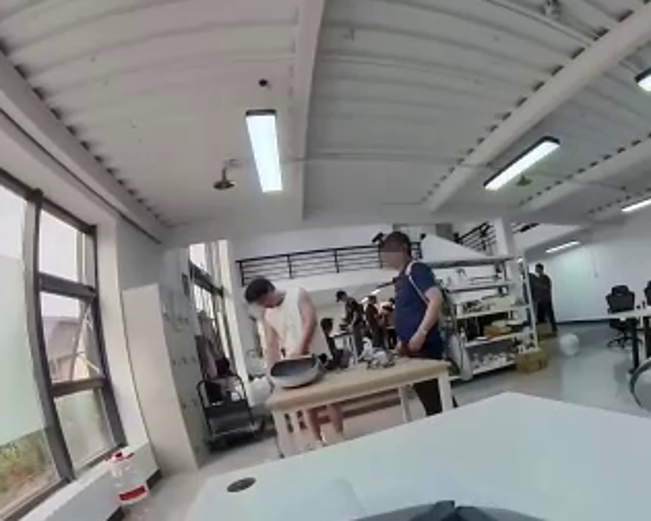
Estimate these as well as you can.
<question>Check which of the spot at pixel x=350, y=83 and the spot at pixel x=437, y=408 is farther from the camera. Format: JSON</question>
<answer>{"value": "spot at pixel x=350, y=83"}</answer>
<question>Please tell me the depth of the spot at pixel x=261, y=145 as seen from the camera. Measure in centimetres. Format: JSON</question>
<answer>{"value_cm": 257}</answer>
<question>Check which of the spot at pixel x=242, y=476 and the spot at pixel x=573, y=364 is farther from the camera. Format: JSON</question>
<answer>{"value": "spot at pixel x=573, y=364"}</answer>
<question>How far does the spot at pixel x=503, y=309 lie from the point of view of this shot in centimetres? Format: JSON</question>
<answer>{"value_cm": 412}</answer>
<question>What's the depth of the spot at pixel x=182, y=315 in this frame in centimetres? Format: JSON</question>
<answer>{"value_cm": 377}</answer>
<question>How far would I have to move to get from the spot at pixel x=242, y=476 to the spot at pixel x=573, y=364 in a straight line in centimetres? Format: JSON</question>
<answer>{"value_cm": 465}</answer>
